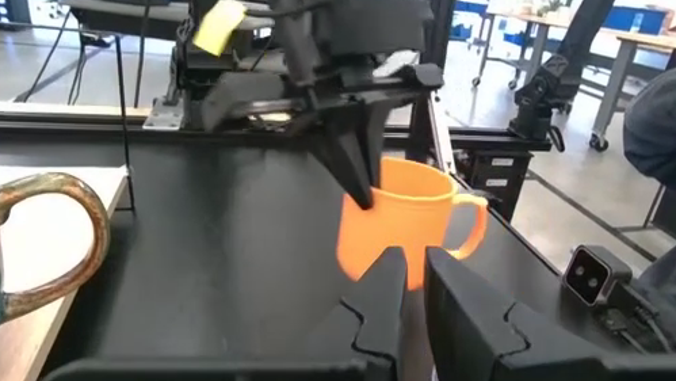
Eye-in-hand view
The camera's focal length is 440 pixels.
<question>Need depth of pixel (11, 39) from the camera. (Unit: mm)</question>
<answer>4548 mm or so.</answer>
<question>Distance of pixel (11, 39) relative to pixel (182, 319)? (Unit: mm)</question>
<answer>Roughly 5436 mm in a straight line.</answer>
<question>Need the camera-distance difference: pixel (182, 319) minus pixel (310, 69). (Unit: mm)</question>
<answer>Roughly 51 mm.</answer>
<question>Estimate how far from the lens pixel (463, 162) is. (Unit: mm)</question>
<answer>774 mm.</answer>
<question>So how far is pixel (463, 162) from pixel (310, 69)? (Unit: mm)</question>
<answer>They're about 547 mm apart.</answer>
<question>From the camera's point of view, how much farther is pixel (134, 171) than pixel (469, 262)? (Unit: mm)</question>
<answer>Around 114 mm deeper.</answer>
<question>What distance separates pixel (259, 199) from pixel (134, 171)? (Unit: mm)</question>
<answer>Around 161 mm, point to point.</answer>
